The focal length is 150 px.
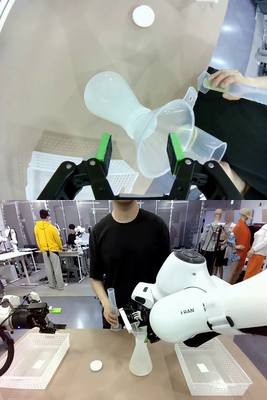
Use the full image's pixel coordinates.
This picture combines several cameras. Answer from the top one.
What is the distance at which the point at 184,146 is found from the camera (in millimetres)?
186

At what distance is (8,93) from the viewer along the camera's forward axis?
9.11 inches

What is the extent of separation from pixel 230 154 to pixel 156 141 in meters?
0.376

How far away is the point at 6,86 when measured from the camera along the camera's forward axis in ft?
0.738

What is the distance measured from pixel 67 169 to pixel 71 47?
25.5 centimetres

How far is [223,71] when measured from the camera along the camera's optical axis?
0.346m

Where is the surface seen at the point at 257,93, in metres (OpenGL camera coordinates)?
(0.277, 0.018, -0.260)

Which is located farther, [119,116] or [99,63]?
[99,63]

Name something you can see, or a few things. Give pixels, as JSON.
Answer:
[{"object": "clear funnel", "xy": [167, 133]}]

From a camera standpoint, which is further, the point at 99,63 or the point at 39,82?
the point at 99,63

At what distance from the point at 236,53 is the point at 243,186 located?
280.6cm

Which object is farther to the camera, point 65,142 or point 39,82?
point 65,142

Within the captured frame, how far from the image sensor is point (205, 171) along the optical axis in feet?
0.295

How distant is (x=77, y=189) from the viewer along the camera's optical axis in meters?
0.090

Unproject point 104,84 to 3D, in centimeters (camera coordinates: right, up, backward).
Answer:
(-6.2, 3.5, -30.2)

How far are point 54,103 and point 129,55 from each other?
202mm

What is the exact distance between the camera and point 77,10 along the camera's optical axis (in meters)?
0.252

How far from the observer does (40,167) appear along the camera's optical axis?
0.248 metres
